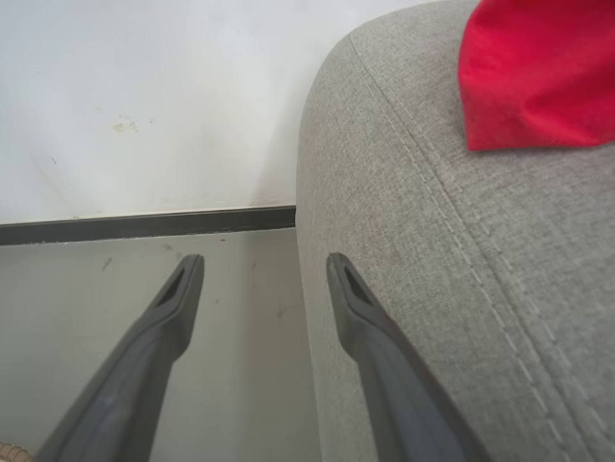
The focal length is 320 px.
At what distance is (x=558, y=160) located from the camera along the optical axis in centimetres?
10.5

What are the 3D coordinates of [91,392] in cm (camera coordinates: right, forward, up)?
(-4.3, 5.6, -3.2)

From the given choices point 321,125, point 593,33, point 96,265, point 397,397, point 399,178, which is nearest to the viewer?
point 397,397

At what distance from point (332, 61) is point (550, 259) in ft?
0.78

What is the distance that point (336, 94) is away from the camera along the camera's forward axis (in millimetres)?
228

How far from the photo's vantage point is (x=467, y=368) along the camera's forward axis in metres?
0.09

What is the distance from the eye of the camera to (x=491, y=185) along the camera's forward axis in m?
0.11

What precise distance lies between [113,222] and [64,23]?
30.2cm

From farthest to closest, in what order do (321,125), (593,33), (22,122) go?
(22,122) → (321,125) → (593,33)

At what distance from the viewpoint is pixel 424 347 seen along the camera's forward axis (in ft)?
0.33

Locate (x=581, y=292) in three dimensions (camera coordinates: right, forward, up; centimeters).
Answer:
(6.7, 8.0, -1.5)

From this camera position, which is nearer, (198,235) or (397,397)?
(397,397)

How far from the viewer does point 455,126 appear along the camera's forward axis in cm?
13.5

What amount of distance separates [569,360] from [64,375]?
20.57 inches

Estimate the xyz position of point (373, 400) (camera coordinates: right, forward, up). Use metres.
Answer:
(0.015, 0.068, -0.038)

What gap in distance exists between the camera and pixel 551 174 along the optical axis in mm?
103

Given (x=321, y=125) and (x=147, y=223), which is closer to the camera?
(x=321, y=125)

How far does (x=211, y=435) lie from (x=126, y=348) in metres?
0.35

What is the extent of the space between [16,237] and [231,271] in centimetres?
42.2

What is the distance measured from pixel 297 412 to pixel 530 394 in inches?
13.44

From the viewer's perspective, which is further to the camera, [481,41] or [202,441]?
[202,441]

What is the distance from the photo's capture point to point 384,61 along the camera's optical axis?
0.20m

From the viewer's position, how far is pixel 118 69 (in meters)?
0.36
